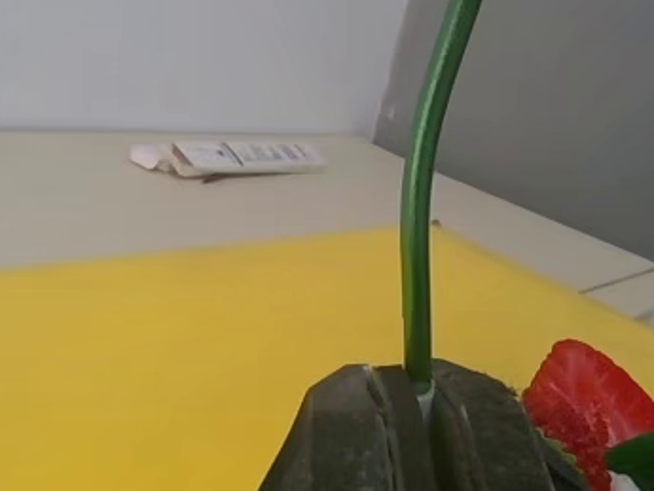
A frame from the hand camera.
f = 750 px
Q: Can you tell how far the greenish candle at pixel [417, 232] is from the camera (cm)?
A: 8.6 cm.
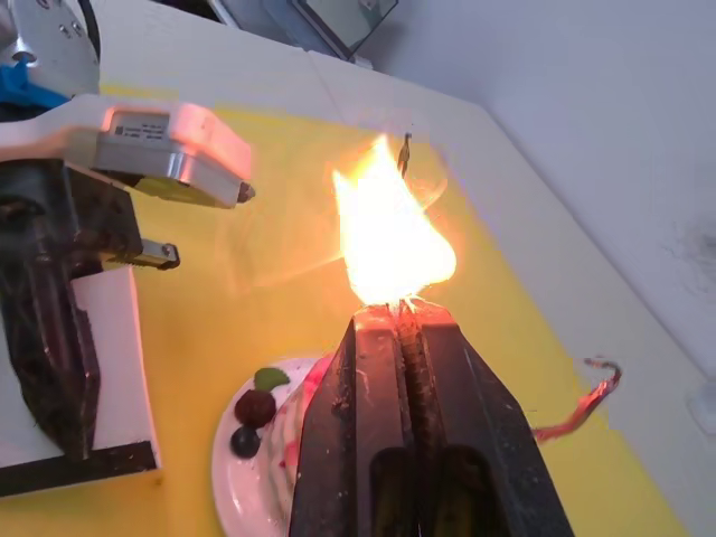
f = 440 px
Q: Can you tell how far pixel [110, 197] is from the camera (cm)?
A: 16.8 cm.
